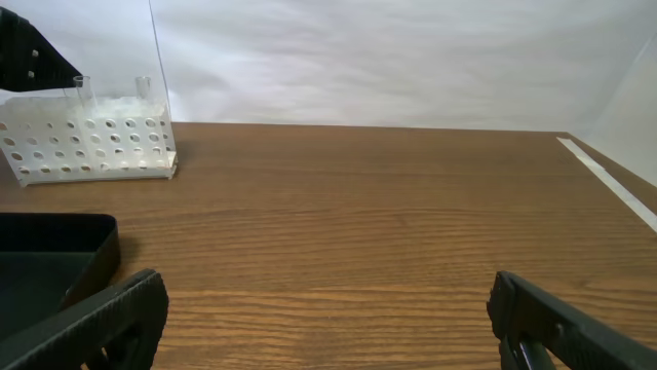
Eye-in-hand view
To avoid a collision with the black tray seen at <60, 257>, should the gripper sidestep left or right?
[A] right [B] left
[A] right
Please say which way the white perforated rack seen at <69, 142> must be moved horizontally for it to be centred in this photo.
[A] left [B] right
[B] right
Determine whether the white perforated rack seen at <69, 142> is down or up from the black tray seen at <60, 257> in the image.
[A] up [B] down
[A] up
